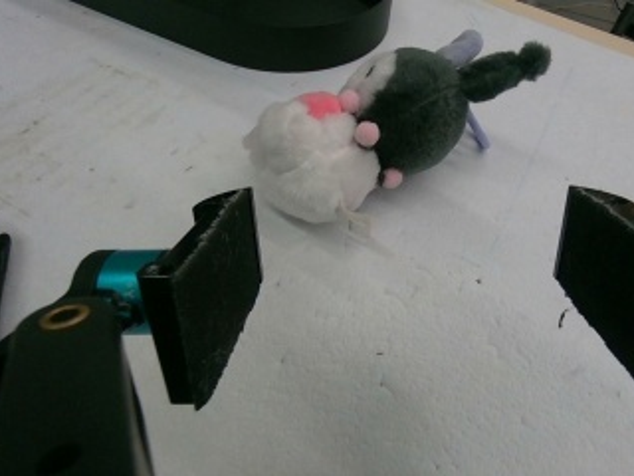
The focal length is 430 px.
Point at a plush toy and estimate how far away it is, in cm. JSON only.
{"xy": [335, 145], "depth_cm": 17.0}
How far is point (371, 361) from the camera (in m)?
0.163
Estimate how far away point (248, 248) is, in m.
0.102
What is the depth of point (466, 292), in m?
0.186
